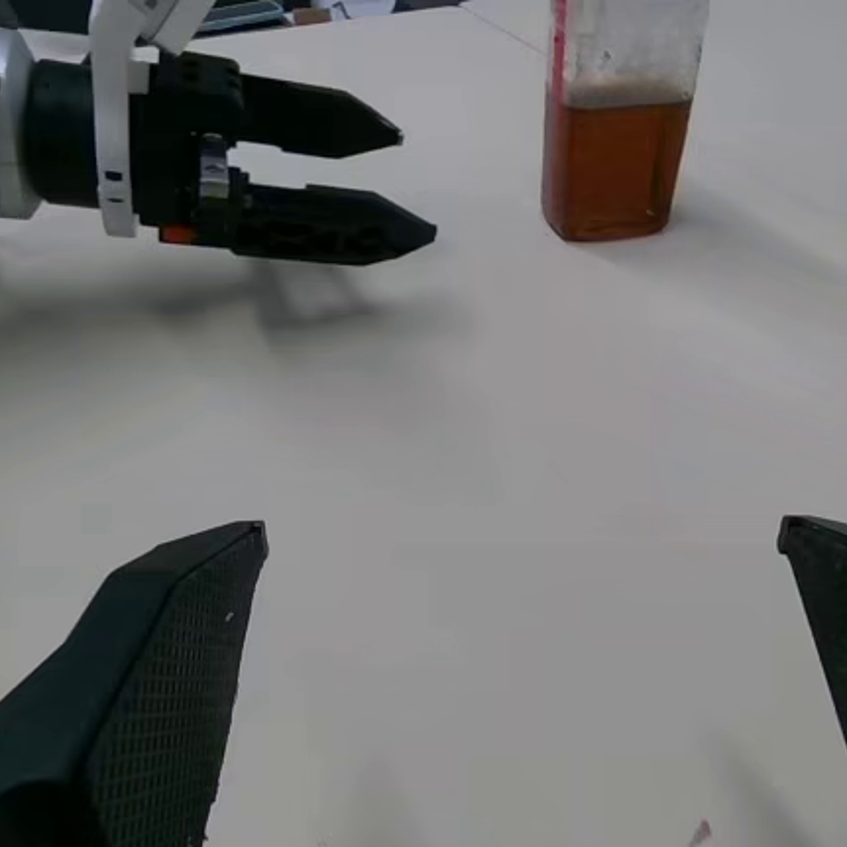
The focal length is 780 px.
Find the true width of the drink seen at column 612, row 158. 57 millimetres
